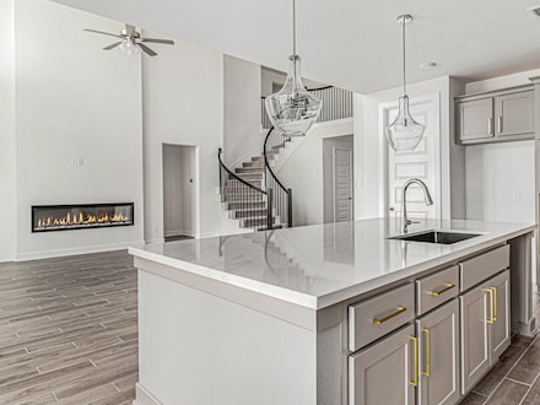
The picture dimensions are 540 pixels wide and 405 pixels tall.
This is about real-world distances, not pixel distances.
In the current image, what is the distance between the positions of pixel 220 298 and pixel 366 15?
2879mm

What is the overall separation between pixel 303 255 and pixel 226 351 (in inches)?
21.4

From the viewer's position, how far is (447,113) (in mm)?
5152

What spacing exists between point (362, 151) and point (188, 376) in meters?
5.10

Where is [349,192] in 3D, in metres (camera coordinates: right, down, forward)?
(2.01, -0.27, 9.64)

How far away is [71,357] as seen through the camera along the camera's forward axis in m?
2.93

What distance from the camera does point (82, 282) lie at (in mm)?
5139

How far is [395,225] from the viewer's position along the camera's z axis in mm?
3133

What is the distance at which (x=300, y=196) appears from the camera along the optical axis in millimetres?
9567

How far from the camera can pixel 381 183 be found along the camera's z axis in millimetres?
6020

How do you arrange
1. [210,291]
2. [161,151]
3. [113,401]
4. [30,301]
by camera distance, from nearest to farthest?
[210,291], [113,401], [30,301], [161,151]

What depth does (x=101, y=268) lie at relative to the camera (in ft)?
19.7

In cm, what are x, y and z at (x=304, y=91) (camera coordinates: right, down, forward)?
(25, -77, 264)

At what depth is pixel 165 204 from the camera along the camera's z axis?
377 inches

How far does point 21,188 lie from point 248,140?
507 cm

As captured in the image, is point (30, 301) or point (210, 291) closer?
point (210, 291)

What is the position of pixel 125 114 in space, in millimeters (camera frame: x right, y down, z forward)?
(-2829, -1737, 7717)

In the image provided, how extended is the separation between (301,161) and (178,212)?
3.33 meters

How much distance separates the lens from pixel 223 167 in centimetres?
878

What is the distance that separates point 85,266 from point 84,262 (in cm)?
47

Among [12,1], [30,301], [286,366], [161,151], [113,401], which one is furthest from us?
[161,151]

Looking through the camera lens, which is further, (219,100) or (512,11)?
(219,100)

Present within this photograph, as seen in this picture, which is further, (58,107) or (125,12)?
(58,107)
